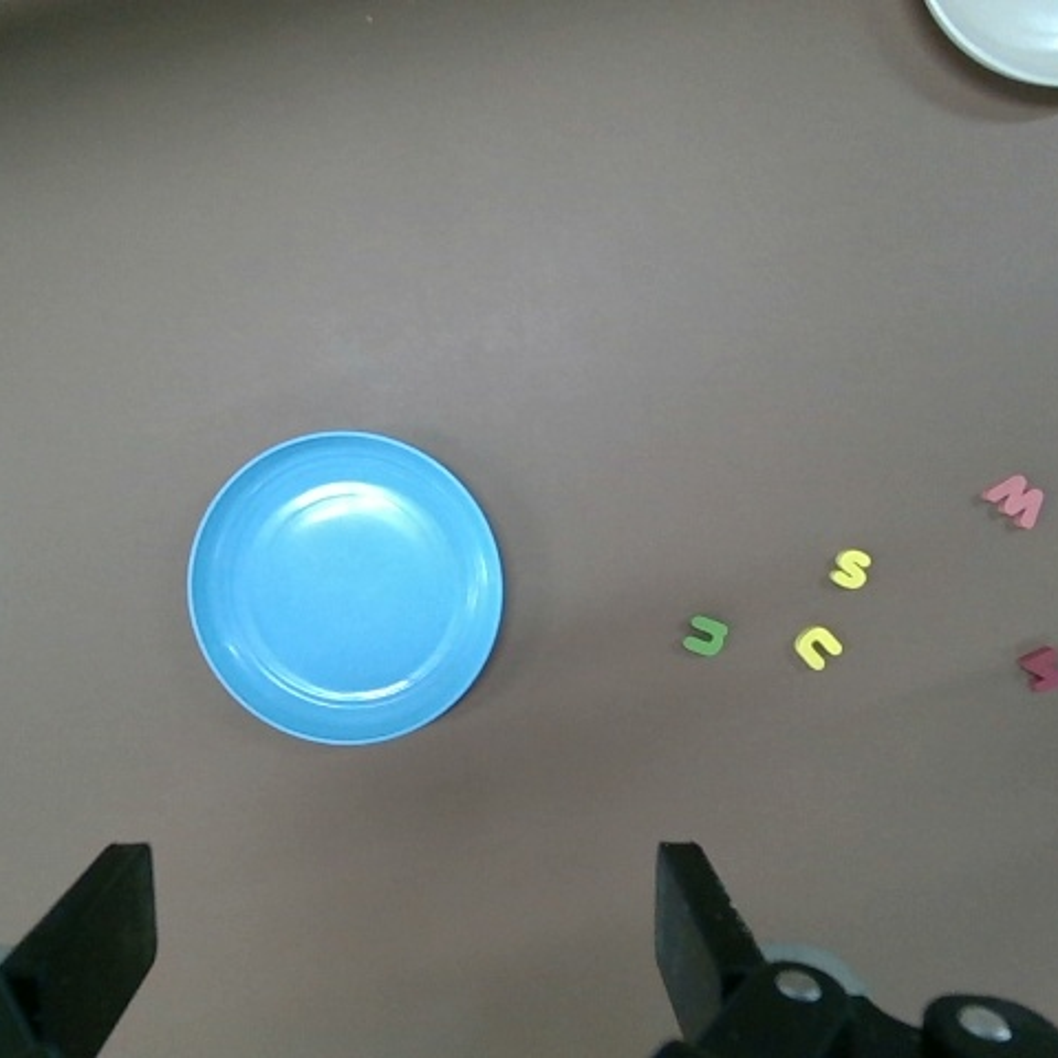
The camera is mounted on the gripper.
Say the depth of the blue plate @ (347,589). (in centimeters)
55.3 cm or so.
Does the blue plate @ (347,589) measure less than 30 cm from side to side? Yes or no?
Yes.
